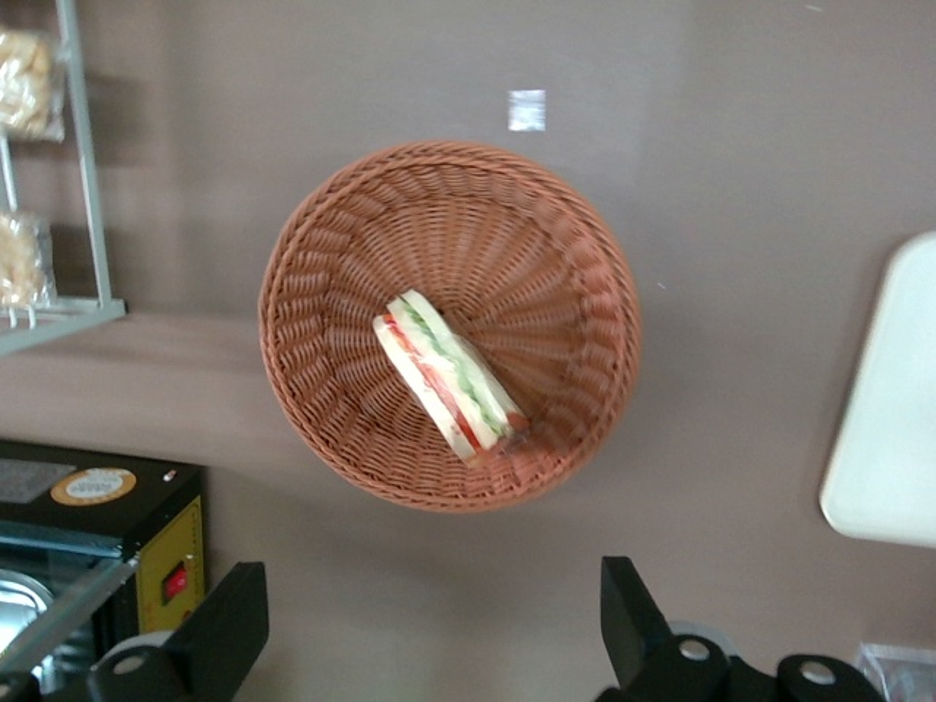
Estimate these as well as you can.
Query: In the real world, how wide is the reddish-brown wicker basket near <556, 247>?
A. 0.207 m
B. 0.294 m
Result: B
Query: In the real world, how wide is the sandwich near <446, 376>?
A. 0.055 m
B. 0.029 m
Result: A
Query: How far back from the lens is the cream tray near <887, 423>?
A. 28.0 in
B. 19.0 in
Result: B
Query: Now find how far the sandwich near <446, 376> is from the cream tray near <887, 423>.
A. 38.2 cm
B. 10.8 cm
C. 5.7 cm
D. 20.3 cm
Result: A
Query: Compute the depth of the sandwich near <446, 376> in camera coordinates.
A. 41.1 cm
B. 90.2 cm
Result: A
